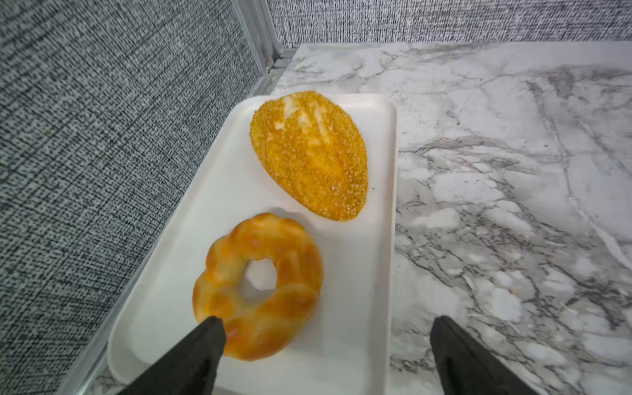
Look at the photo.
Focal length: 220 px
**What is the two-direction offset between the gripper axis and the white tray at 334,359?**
The sideways and vertical offset from the gripper's axis to the white tray at 334,359 is 0.8 centimeters right and 7.6 centimeters down.

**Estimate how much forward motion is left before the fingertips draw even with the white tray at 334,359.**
The remaining forward travel before the fingers are even with the white tray at 334,359 is 3.0 centimeters.

